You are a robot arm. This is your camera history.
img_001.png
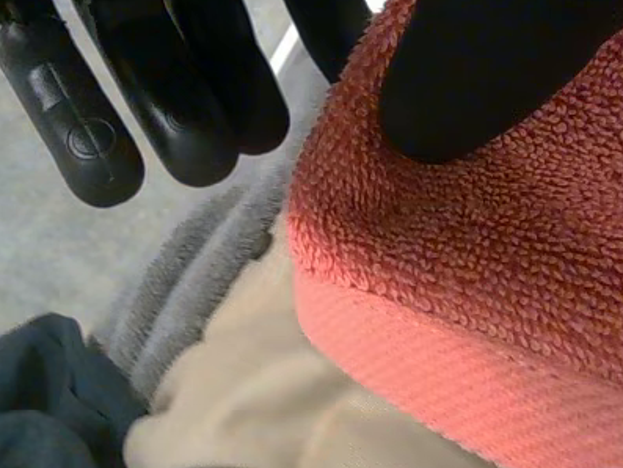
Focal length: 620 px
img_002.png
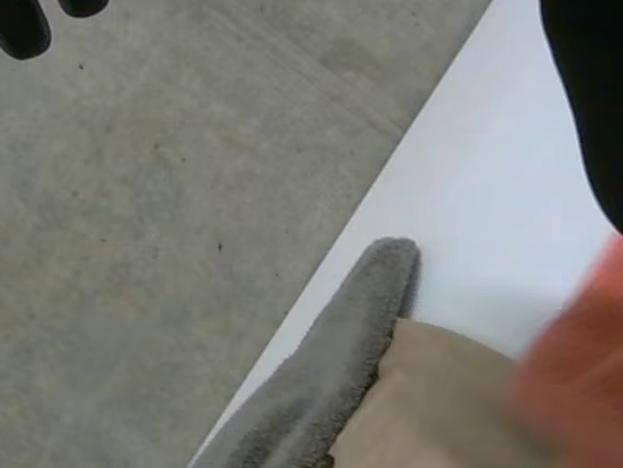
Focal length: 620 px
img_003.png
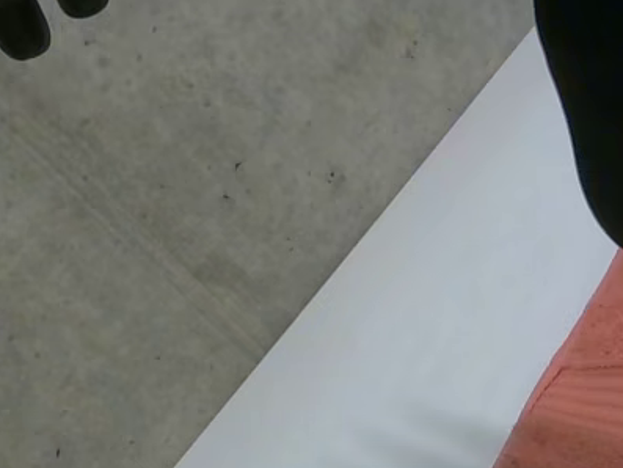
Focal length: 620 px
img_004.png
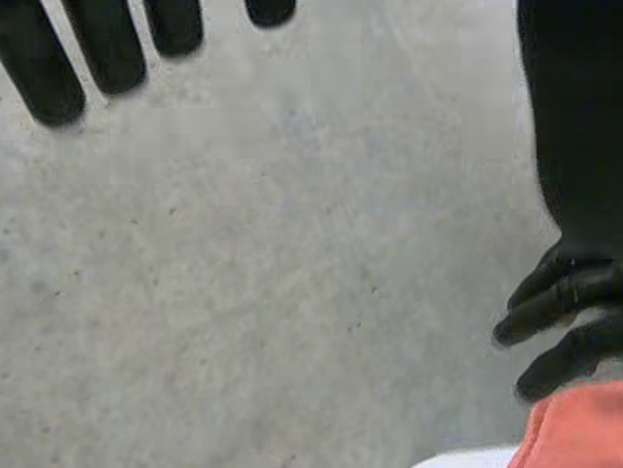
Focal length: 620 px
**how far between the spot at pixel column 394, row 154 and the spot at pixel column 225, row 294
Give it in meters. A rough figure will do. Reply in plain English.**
I'd say 0.52 m.

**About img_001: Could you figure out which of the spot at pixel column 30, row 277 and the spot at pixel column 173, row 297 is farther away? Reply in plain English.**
The spot at pixel column 30, row 277.

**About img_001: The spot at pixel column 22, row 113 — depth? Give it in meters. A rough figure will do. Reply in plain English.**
Roughly 0.54 m.

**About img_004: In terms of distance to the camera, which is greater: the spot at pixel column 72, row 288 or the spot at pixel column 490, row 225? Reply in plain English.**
Looks like the spot at pixel column 490, row 225.

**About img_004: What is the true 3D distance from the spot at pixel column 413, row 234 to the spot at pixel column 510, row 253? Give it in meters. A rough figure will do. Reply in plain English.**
I'd say 0.33 m.

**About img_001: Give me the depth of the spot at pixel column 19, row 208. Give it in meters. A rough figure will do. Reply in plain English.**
The depth is 0.57 m.

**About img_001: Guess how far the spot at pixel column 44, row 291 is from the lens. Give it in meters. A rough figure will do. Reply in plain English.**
Roughly 0.60 m.

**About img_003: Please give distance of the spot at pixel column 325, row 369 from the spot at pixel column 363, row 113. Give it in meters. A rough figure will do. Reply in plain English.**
roughly 0.36 m

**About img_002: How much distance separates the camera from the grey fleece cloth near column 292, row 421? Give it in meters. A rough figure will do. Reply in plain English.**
That's 0.37 m.

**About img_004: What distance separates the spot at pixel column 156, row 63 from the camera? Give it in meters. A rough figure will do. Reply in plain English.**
The depth is 0.83 m.

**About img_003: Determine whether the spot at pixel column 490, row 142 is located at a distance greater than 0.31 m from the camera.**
yes

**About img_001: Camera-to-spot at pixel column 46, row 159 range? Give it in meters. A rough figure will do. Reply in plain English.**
Somewhere near 0.56 m.

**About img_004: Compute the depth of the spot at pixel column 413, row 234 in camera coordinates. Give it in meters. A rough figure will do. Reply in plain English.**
Approximately 1.12 m.

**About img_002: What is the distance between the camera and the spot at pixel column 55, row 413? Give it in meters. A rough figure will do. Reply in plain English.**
It's 0.62 m away.

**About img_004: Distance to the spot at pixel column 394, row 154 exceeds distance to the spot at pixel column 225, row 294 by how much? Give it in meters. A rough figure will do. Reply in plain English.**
By about 0.39 m.

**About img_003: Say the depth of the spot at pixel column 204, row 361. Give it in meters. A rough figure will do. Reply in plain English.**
Depth: 0.67 m.

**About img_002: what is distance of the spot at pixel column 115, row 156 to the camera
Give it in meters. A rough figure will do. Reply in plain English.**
It's 0.60 m away.

